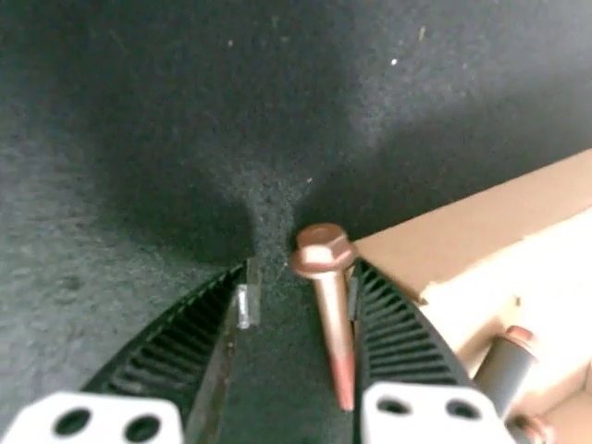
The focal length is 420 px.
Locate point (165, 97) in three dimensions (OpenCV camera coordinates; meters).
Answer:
(-0.029, -0.029, 0.102)

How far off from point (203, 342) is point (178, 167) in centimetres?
4.4

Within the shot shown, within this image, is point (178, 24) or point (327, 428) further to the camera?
point (327, 428)

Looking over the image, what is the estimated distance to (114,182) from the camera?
10.3cm

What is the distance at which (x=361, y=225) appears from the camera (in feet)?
0.45

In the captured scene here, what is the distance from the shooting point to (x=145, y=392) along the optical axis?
0.08 m

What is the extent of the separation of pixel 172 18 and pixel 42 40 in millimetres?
28

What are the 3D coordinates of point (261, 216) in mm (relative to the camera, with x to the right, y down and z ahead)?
(-7, 0, 122)

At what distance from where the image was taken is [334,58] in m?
0.12

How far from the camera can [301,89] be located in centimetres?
11.4

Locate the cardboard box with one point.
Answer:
[481,230]

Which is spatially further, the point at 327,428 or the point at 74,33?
the point at 327,428

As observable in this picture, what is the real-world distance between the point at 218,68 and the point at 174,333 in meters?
0.06

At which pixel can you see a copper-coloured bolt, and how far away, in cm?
(326, 306), 13.0 cm

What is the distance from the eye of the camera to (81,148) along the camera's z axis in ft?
0.32

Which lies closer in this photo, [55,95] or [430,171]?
[55,95]

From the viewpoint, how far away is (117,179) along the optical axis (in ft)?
0.34

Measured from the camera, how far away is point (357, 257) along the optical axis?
0.13 m

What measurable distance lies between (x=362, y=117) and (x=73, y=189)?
0.08 m
